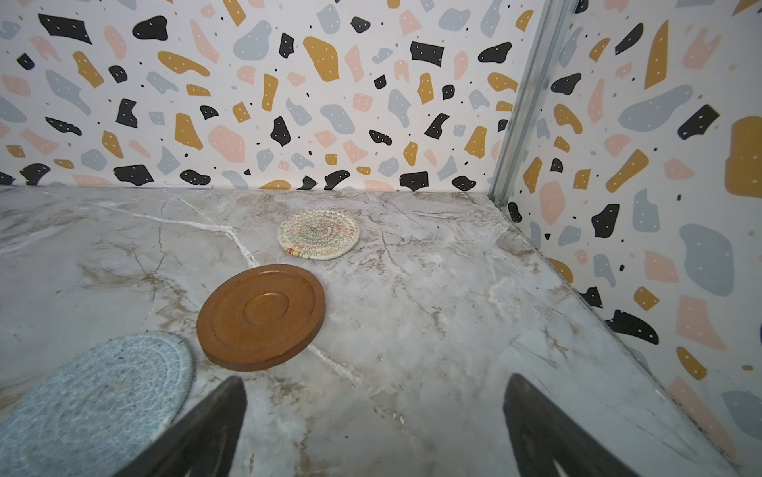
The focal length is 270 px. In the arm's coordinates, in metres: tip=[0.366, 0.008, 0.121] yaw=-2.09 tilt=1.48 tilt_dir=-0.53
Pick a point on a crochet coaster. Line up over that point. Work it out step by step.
Crochet coaster: at (94, 400)
Going straight down, the gripper lands: below the picture
Gap right in the picture: about -0.181 m
Gap up in the picture: about 0.047 m
Picture right, in the arm's axes = (cos(yaw), sin(yaw)) = (cos(-2.09), sin(-2.09)) = (-0.496, -0.868)
Picture up, in the arm's axes = (-sin(yaw), cos(yaw)) = (0.868, -0.496)
Move = gap right * picture right + gap up * picture up = -0.181 * (-0.496, -0.868) + 0.047 * (0.868, -0.496) = (0.131, 0.134) m
New position = tip + move = (0.366, 0.008) + (0.131, 0.134) = (0.497, 0.142) m
Length of the move = sqrt(0.131^2 + 0.134^2) = 0.187 m
Lined up before the move (within 0.02 m)? 0.187 >= 0.02, so no
